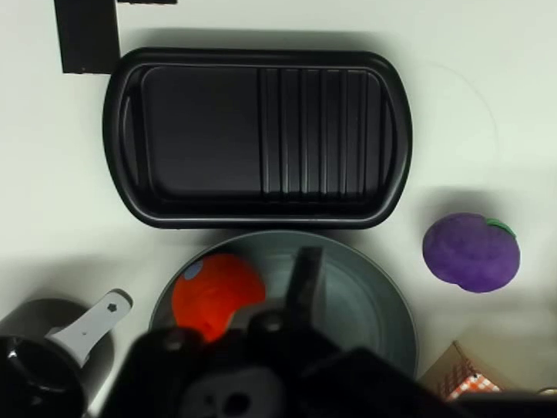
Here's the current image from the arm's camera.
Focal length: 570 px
what is distance between point (169, 278) and point (200, 380)
(in mm)
approx 466 mm
What's the depth to point (377, 61) (mm)?
Point (377, 61) sits about 459 mm away.
Can you see whether point (200, 380) or point (323, 161) is farther from the camera?
That would be point (323, 161).
Determine the distance from point (223, 151) to point (294, 315). (in mm)
I'd say 403 mm.
Tell me the distance between point (226, 377) and point (377, 61). (in mm)
It comes to 389 mm.
Taking point (226, 377) as the reference, how far behind it is point (223, 151) in depth (mm)?
My estimate is 399 mm.
